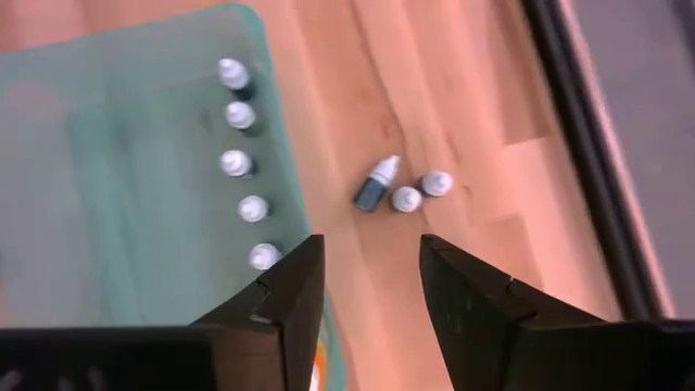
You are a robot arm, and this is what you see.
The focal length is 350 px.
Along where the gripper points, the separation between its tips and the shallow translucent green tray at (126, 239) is 14.7 cm.
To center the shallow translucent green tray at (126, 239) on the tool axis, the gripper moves 18.2 cm to the left and 7.4 cm down.
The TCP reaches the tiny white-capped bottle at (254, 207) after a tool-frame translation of 7.1 cm to the left, 3.6 cm down and 12.2 cm forward.
